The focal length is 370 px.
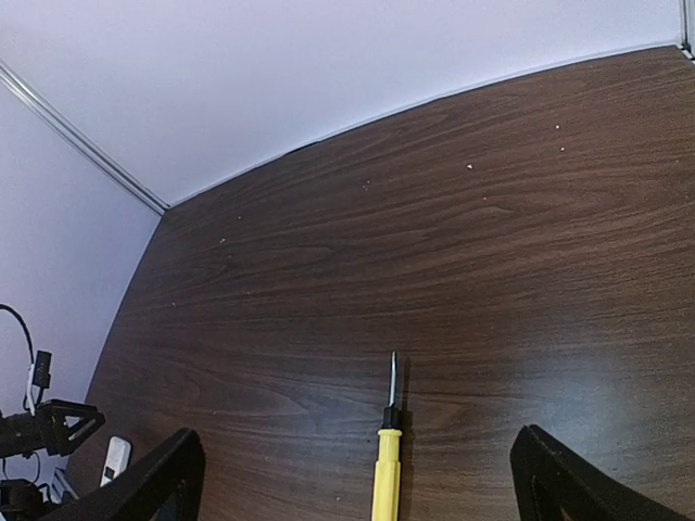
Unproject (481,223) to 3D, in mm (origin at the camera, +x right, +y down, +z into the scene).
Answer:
(125, -34, 342)

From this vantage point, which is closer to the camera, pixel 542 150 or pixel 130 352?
pixel 542 150

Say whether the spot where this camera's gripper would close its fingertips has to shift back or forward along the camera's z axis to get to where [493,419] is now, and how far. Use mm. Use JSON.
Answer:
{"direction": "forward", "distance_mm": 148}

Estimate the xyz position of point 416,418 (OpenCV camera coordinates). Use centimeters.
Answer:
(5.1, 12.8, 27.3)

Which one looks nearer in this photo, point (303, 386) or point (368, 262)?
point (303, 386)

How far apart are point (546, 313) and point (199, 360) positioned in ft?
1.387

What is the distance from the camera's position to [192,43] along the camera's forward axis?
51.0 cm

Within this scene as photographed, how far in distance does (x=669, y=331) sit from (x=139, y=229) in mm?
1047

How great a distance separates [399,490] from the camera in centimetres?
24.4

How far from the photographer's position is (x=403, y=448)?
263 millimetres

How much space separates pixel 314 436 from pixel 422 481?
113 millimetres

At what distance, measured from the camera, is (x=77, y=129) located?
0.714m

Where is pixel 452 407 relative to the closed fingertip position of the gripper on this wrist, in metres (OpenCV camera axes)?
(0.075, 0.061, 0.171)

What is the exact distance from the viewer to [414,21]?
1.424 feet

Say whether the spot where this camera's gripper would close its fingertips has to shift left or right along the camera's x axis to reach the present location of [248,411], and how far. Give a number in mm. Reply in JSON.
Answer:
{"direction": "left", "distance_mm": 115}

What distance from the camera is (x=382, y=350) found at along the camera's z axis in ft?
1.069

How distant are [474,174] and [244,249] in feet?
1.135

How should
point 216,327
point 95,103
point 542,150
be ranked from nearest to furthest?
point 542,150
point 216,327
point 95,103

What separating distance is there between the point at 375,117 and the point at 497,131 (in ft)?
0.754

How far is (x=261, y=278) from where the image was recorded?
481 mm

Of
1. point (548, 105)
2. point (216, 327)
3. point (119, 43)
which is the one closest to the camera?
point (548, 105)

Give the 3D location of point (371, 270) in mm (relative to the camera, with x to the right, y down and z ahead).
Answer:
(20, 13, 384)

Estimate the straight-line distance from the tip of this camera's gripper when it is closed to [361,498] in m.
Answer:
0.214

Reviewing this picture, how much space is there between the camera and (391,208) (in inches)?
16.56

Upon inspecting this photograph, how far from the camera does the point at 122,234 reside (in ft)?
2.688

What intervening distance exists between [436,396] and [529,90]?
387mm

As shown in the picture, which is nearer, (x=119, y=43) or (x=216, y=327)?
(x=216, y=327)
